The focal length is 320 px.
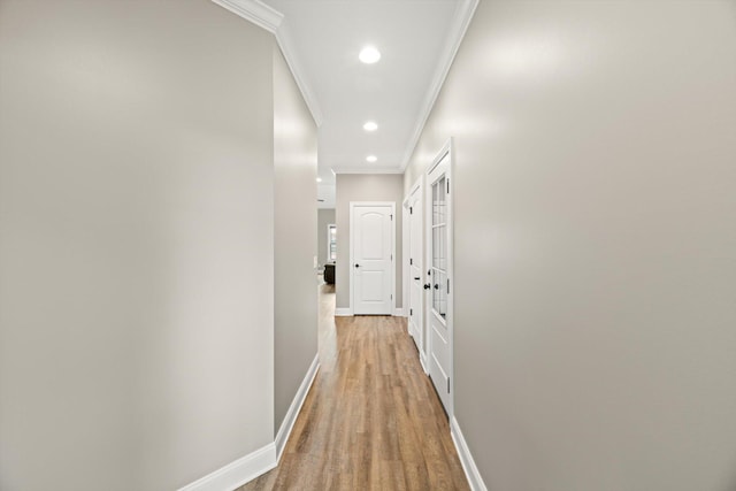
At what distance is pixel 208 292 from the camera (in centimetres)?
164

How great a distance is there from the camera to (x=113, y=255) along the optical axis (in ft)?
4.28

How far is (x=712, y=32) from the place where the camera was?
0.51 metres

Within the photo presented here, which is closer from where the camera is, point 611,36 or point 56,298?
point 611,36

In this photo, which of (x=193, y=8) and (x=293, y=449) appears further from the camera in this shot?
(x=293, y=449)

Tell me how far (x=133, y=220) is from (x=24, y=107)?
19.2 inches

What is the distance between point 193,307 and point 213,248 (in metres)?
0.31

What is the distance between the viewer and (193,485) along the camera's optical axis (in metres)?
1.57

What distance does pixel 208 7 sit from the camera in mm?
1637

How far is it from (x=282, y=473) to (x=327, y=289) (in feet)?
25.8

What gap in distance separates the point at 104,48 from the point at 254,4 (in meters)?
0.84

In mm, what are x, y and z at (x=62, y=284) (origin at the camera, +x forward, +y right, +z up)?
(1168, -1127, -144)

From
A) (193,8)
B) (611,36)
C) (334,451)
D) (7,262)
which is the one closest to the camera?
(611,36)

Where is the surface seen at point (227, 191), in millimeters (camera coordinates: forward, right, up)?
(1713, -763, 293)

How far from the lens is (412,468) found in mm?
1873

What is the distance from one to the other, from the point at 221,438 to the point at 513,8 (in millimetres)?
2427

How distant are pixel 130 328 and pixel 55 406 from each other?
33 cm

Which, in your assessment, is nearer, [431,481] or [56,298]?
[56,298]

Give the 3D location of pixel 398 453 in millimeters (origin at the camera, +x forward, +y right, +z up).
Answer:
(2008, 193, -1321)

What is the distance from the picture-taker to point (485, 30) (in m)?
1.56

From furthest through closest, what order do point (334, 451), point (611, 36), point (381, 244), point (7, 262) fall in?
1. point (381, 244)
2. point (334, 451)
3. point (7, 262)
4. point (611, 36)

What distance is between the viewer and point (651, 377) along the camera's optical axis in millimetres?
617

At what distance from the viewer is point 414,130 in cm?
387
